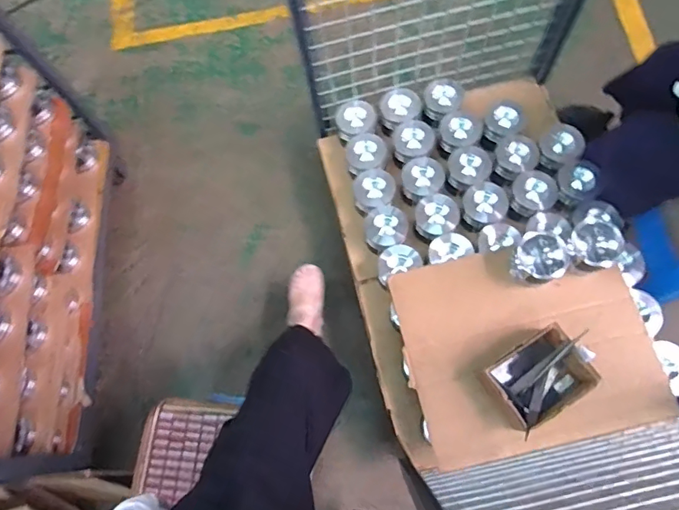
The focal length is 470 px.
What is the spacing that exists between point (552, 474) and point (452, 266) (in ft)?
1.725

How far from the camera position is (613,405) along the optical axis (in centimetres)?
105.3

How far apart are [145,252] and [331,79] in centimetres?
88.1

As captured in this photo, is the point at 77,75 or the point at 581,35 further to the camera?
the point at 77,75

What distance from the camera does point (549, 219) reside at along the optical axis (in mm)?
1150

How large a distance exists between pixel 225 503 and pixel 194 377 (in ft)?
3.135

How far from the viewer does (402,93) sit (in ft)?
4.397

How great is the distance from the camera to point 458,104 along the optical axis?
4.265 ft

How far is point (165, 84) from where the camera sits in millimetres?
1797

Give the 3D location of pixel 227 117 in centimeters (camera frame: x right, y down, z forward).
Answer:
(-41.1, -50.4, 171.5)

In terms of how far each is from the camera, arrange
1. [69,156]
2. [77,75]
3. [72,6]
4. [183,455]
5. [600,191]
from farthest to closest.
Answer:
[72,6] > [77,75] > [69,156] > [600,191] > [183,455]

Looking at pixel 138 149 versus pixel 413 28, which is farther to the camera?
pixel 138 149

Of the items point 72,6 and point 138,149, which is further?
point 72,6

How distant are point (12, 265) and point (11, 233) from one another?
3.32 inches

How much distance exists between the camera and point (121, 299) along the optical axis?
5.035 ft

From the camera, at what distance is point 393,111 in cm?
133.9

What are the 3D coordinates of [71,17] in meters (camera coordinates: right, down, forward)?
(-1.200, -1.060, 2.090)

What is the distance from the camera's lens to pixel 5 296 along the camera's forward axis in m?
1.072

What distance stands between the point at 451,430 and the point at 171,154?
4.368 ft

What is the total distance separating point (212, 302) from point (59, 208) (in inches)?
20.45

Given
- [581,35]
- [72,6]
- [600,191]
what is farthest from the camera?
[72,6]

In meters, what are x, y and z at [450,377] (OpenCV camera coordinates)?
(0.257, 0.286, 1.079)

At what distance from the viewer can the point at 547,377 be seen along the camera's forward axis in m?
1.012
